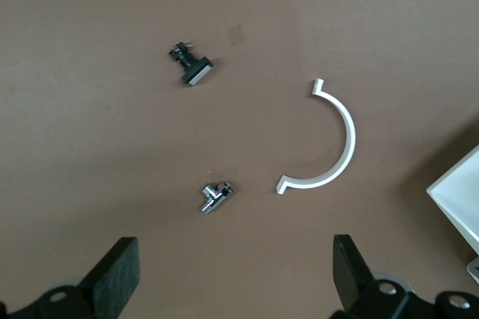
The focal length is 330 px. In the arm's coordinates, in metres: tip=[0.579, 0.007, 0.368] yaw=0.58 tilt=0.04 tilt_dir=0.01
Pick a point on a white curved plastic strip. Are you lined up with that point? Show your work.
White curved plastic strip: pixel (287, 182)
Going straight down, the gripper lands at: (245, 132)
Offset right in the picture ~ 0.066 m
Offset up in the picture ~ -0.080 m
Picture right, in the arm's axes = (cos(yaw), sin(yaw)) = (cos(0.58), sin(0.58)) = (0.836, 0.548)
Picture up, in the arm's axes = (-sin(yaw), cos(yaw)) = (-0.548, 0.836)
Move = offset right * picture right + offset up * picture up = 0.066 * (0.836, 0.548) + (-0.080) * (-0.548, 0.836) = (0.099, -0.031) m
Target = tip + move = (0.579, 0.007) + (0.099, -0.031) = (0.678, -0.024) m
Length of the move = sqrt(0.099**2 + (-0.031)**2) = 0.104 m
Lined up (within 0.02 m)? 0.104 >= 0.02, so no
